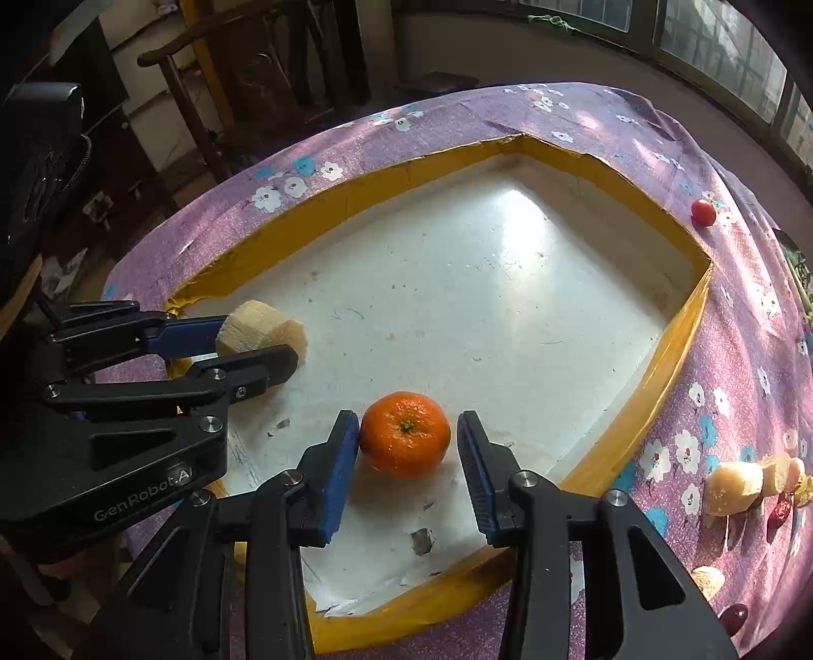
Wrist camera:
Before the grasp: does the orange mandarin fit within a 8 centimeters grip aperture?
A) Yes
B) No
A)
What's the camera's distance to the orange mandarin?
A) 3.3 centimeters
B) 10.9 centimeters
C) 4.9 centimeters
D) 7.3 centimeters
B)
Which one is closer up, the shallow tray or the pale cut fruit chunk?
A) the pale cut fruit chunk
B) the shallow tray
B)
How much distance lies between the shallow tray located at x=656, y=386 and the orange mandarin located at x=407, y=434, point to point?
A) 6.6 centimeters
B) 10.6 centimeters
B)
